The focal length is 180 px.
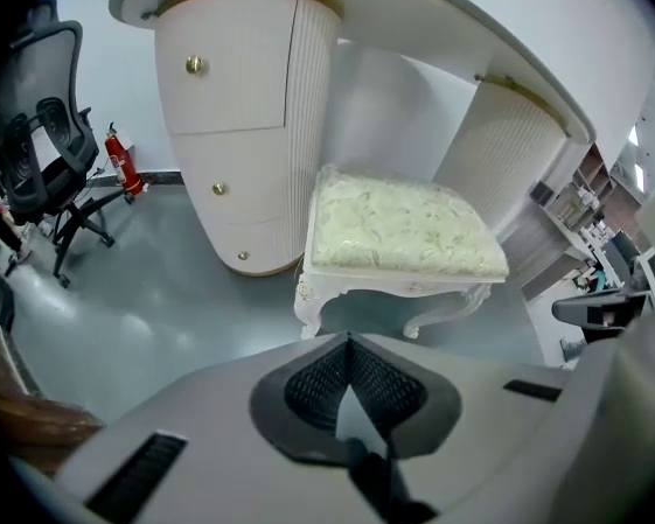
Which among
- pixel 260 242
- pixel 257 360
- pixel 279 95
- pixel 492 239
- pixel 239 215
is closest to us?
pixel 257 360

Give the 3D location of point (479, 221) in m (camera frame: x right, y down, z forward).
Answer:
(0.281, -0.073, 0.253)

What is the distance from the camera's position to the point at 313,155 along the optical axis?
1.034 feet

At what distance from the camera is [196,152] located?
0.199 metres

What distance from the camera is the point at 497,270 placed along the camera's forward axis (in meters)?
0.210

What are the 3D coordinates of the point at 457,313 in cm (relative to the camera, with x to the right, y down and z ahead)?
(29.0, 12.2, 33.2)

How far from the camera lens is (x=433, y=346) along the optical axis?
0.510 metres

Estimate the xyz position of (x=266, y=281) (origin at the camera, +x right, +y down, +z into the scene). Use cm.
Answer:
(-20.6, 6.8, 58.9)

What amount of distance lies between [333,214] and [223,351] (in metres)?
0.519

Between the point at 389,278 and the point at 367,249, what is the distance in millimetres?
46

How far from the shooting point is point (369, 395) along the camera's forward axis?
0.092m

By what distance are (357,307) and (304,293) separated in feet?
1.194

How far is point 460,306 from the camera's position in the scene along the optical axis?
0.319 meters

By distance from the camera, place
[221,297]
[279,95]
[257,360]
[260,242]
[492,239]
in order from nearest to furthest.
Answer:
1. [257,360]
2. [279,95]
3. [492,239]
4. [260,242]
5. [221,297]

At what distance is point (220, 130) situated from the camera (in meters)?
0.185

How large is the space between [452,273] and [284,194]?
318mm

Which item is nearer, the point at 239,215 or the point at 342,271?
the point at 342,271

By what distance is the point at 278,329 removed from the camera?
519 mm

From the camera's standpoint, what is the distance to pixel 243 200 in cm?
29.2

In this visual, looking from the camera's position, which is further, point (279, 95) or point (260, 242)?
point (260, 242)

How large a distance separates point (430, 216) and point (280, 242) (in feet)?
1.098

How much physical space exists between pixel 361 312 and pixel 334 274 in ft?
1.317

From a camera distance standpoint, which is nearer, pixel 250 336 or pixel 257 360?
pixel 257 360
